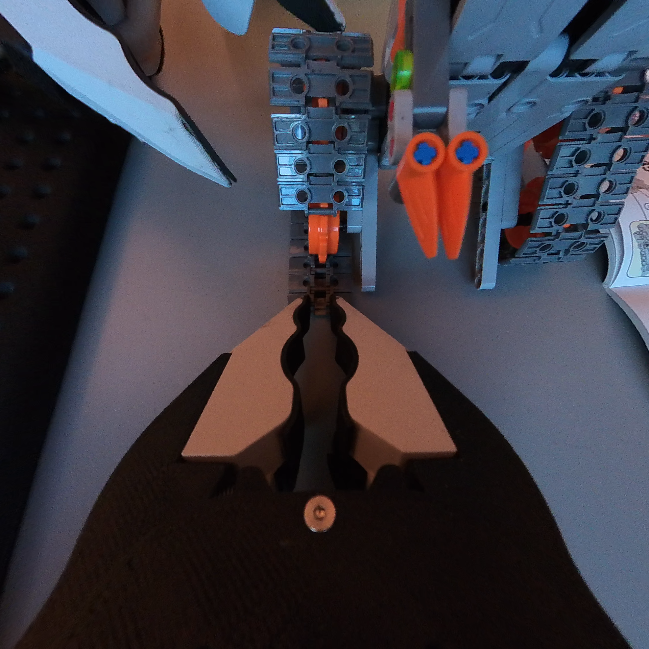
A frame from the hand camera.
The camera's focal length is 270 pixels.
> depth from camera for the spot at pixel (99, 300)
about 16.2 centimetres
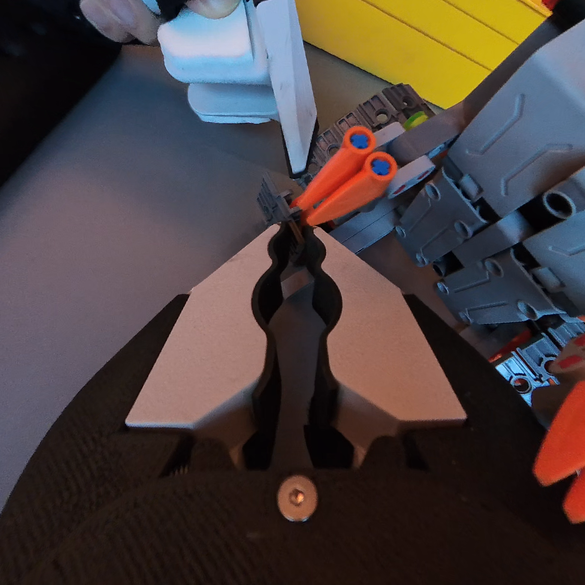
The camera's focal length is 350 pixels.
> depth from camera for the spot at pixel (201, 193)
about 18.5 centimetres
